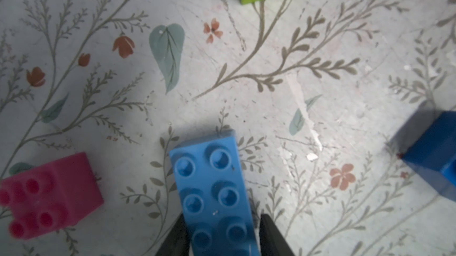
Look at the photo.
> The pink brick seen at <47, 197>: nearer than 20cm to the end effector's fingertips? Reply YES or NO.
YES
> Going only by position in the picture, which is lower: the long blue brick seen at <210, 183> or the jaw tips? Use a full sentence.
In the picture, the jaw tips appear lower than the long blue brick seen at <210, 183>.
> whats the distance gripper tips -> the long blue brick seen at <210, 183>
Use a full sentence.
The Euclidean distance from the gripper fingertips to the long blue brick seen at <210, 183> is 2.9cm.
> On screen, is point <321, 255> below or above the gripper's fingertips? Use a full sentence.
Point <321, 255> appears below the gripper's fingertips in the image.
